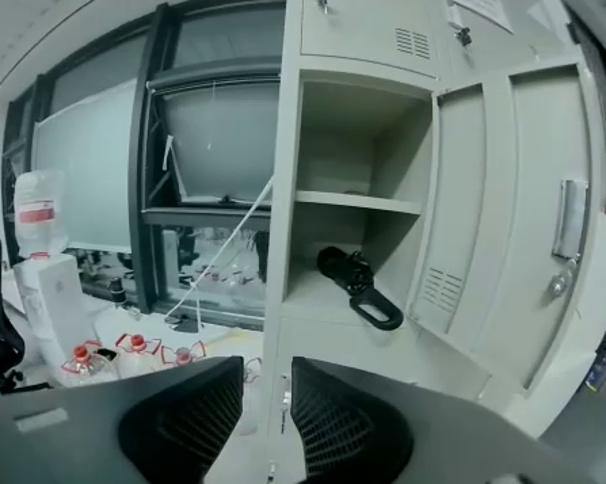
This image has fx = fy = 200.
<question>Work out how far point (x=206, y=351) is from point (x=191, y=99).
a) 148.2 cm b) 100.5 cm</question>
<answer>a</answer>
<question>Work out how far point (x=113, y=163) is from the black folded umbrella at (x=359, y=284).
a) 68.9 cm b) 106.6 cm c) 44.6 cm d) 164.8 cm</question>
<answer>d</answer>
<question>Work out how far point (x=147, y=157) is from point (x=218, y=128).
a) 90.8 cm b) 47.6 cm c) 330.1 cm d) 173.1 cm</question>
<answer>b</answer>
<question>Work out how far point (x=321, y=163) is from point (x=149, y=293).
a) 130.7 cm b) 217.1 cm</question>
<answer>a</answer>
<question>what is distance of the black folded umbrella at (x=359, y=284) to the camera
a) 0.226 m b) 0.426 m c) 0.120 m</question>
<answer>b</answer>
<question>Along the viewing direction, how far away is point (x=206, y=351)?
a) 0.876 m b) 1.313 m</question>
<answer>a</answer>
